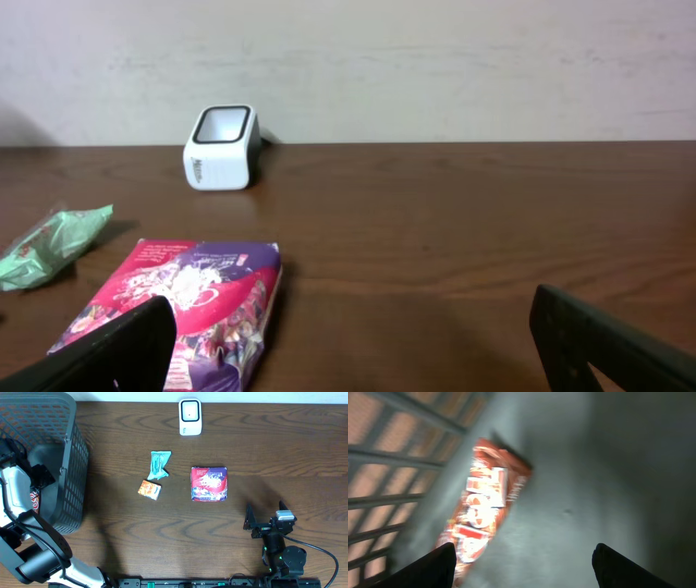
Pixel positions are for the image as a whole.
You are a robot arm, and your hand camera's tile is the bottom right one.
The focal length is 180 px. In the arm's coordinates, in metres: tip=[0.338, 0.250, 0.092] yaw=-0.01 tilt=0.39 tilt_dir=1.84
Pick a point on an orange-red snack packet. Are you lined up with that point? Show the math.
Orange-red snack packet: pixel (486, 501)
Where the gripper would land: (530, 519)
Offset right in the picture ≈ -0.035 m
Offset up in the picture ≈ 0.021 m
Picture right, in the arm's axes = (cos(yaw), sin(yaw)) = (cos(-0.01), sin(-0.01)) = (1.000, -0.010)
Picture up, in the arm's axes = (-sin(yaw), cos(yaw)) = (0.010, 1.000)
Move = offset right * picture right + offset up * picture up = -0.035 * (1.000, -0.010) + 0.021 * (0.010, 1.000) = (-0.035, 0.021) m
Target = tip + move = (0.338, 0.250) + (-0.035, 0.021) = (0.303, 0.271) m
Distance to move = sqrt((-0.035)^2 + 0.021^2) = 0.041 m
Lined up (within 0.02 m)? 0.041 >= 0.02, so no
